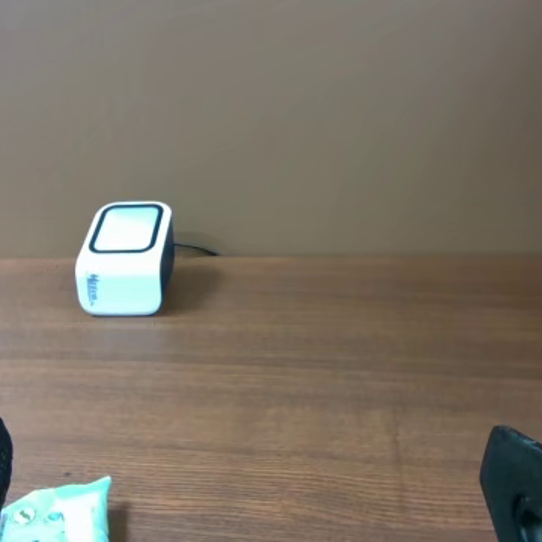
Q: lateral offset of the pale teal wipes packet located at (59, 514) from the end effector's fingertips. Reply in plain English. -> 0.105 m to the left, approximately.
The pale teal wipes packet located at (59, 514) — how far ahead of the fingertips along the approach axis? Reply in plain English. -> Something like 0.116 m.
